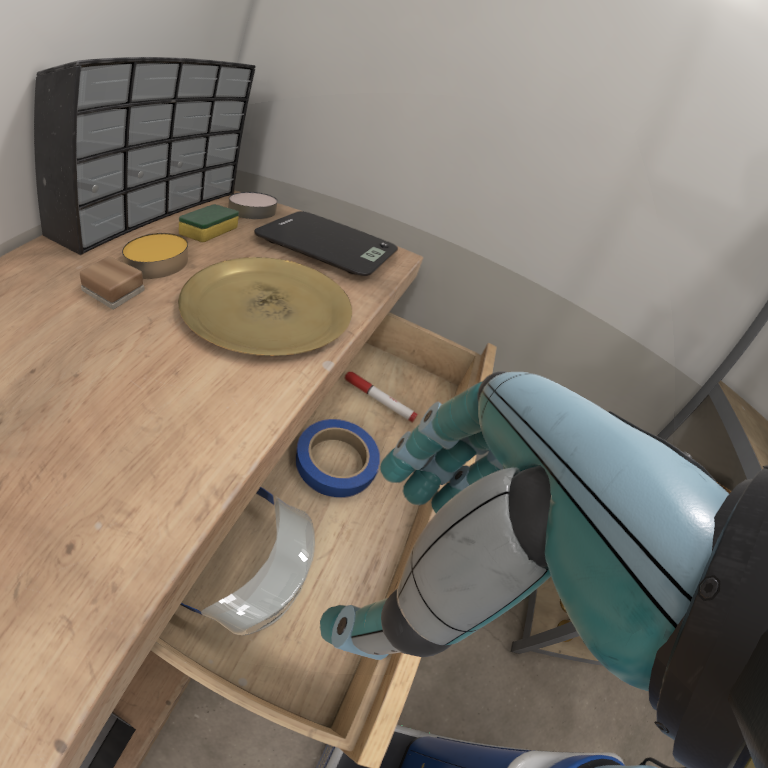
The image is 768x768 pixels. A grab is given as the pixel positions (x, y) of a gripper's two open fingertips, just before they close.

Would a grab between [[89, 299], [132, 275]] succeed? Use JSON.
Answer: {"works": true}

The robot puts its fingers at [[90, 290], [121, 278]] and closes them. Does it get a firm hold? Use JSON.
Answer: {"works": false, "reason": "too_narrow"}

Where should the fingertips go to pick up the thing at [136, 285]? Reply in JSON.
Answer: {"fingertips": [[88, 299], [147, 284]]}

